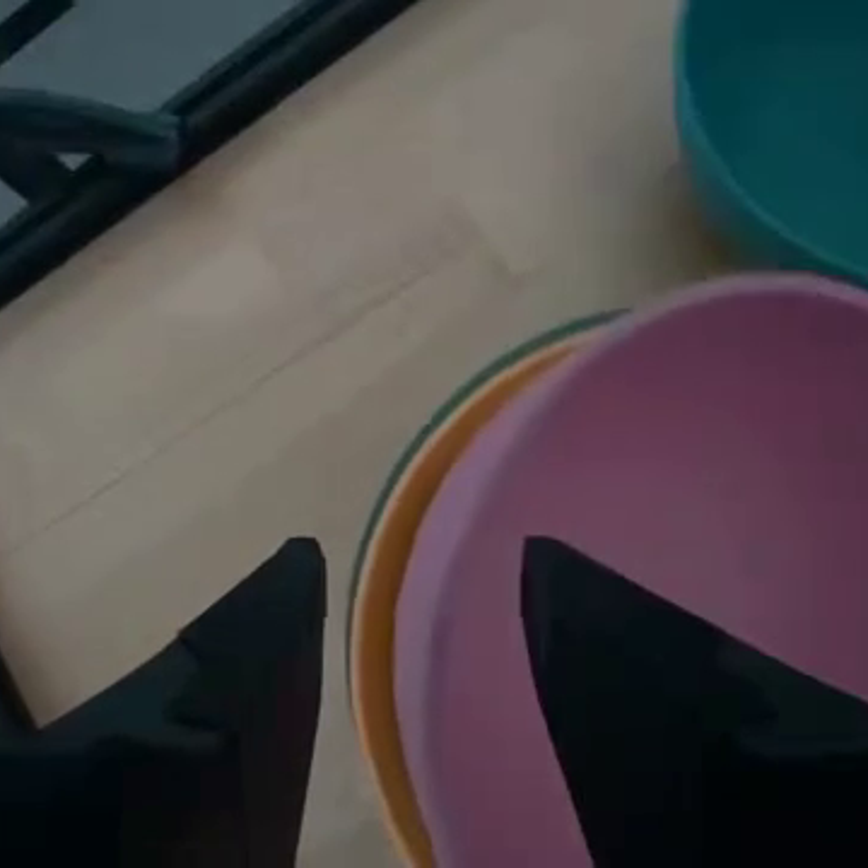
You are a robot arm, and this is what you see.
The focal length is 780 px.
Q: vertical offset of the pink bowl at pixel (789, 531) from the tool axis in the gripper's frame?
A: Down by 2.8 centimeters
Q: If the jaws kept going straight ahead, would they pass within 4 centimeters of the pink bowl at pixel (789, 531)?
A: No
